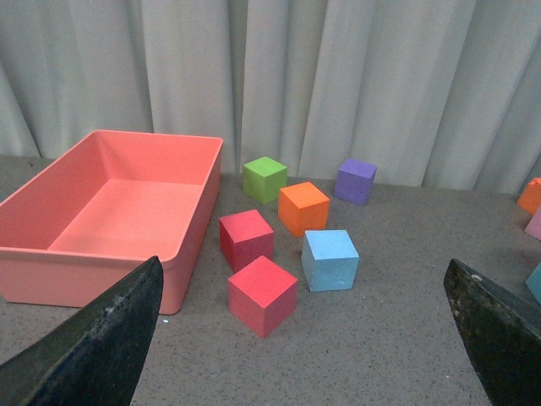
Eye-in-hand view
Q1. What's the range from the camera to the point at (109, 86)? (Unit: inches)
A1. 25.1

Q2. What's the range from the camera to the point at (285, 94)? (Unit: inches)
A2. 25.3

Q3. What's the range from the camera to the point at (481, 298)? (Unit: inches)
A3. 3.3

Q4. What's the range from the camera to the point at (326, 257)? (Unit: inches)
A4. 16.9

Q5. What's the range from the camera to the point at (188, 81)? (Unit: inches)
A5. 24.7

